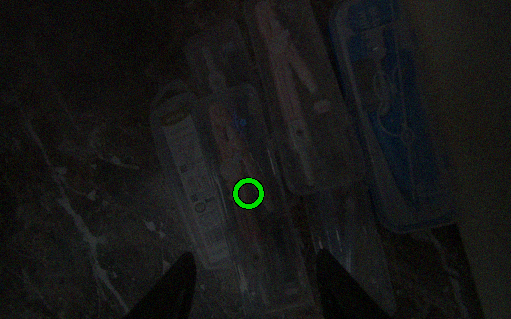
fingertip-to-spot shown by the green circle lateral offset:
left 0.5 cm
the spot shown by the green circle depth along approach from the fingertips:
3.1 cm
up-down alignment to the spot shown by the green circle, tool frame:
up 1.8 cm
